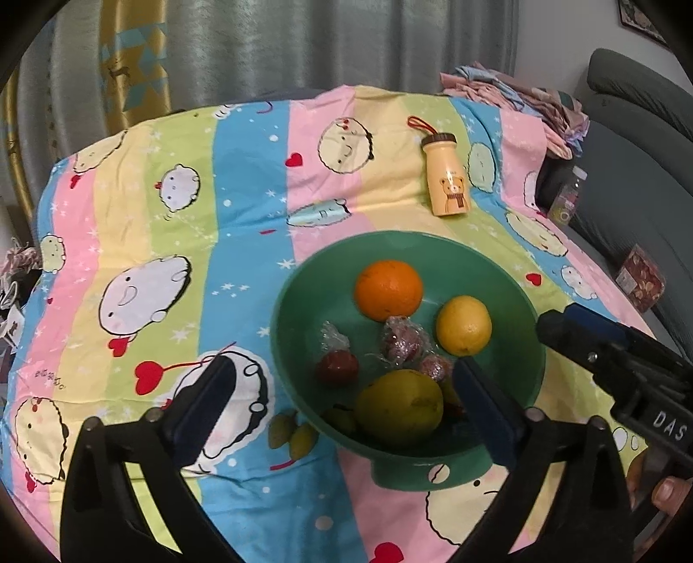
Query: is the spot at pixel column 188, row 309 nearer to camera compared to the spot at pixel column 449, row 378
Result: No
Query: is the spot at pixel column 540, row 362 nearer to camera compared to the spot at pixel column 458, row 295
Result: Yes
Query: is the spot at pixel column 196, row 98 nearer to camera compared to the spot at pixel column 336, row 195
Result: No
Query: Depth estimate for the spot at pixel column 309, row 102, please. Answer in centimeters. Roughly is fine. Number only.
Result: 37
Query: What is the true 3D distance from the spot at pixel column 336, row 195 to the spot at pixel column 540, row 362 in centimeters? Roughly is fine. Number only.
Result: 37
